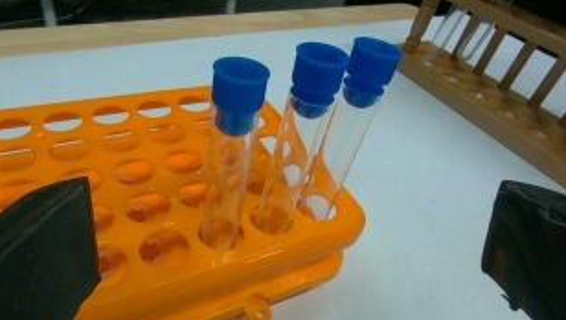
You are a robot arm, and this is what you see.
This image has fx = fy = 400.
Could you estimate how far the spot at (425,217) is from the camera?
10.1 in, roughly.
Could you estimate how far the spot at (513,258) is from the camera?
3.1 in, roughly.
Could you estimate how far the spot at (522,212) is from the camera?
3.1 in, roughly.
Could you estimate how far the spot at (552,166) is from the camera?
12.5 in, roughly.
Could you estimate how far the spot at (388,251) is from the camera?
9.0 in, roughly.
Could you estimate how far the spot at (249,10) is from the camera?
85.7 in, roughly.
